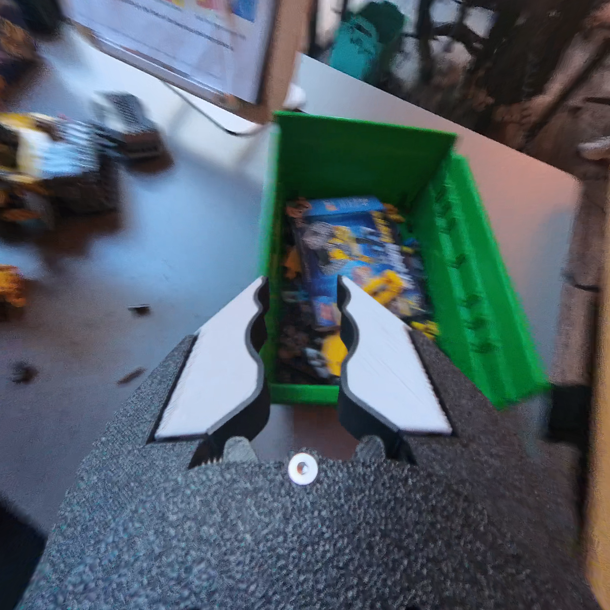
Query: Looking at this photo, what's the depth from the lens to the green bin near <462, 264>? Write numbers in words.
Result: Twenty-seven centimetres
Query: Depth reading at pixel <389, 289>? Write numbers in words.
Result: Twenty-eight centimetres
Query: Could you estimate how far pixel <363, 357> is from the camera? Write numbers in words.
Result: Eight centimetres
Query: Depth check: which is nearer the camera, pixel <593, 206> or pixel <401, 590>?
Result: Pixel <401, 590>
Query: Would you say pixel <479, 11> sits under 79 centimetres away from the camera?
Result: Nope
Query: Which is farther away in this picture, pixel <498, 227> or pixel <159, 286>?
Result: Pixel <498, 227>
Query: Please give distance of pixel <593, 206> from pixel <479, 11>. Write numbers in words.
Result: One hundred seventy centimetres
